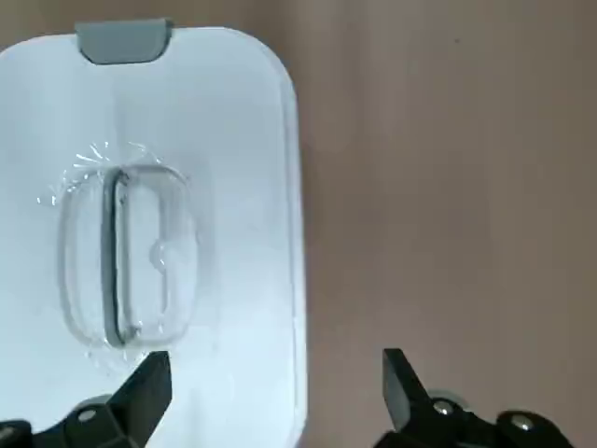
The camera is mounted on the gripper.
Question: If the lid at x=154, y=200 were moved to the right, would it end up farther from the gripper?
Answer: no

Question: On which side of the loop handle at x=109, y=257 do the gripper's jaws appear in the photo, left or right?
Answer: right

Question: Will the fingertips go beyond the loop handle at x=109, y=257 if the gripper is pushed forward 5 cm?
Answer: no

